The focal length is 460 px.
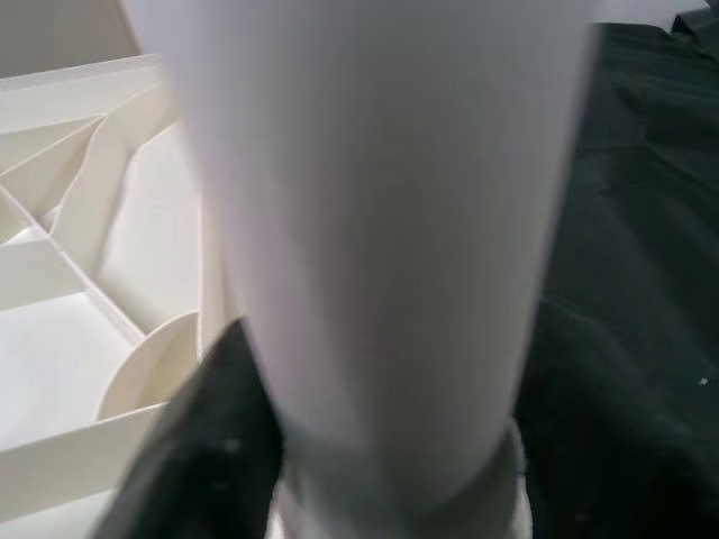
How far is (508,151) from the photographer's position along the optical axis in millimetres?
54

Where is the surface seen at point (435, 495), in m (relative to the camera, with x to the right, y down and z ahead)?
(0.010, 0.031, 0.060)

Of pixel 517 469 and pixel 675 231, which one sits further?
pixel 675 231

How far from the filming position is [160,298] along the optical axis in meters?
0.245

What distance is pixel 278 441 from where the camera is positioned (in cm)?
6.3

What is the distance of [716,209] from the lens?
0.286 metres

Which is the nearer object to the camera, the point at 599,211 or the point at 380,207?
the point at 380,207

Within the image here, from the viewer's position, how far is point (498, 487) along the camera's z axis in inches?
2.50

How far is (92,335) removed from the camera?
0.234 metres

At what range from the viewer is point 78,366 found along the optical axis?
8.54 inches

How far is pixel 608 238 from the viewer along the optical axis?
0.276 meters

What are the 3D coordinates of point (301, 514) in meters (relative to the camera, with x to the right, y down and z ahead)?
(-0.009, 0.037, 0.067)

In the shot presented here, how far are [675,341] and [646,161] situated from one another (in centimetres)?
18.2

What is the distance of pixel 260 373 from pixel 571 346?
1.70 inches

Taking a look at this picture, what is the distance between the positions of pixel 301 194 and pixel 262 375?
2.6 cm

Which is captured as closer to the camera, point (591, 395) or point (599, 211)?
point (591, 395)

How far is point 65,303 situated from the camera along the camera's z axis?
25.7 cm

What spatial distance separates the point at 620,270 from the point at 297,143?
9.98 inches

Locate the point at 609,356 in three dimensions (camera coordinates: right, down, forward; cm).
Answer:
(3.4, 1.3, 6.2)

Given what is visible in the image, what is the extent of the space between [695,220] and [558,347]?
0.941ft
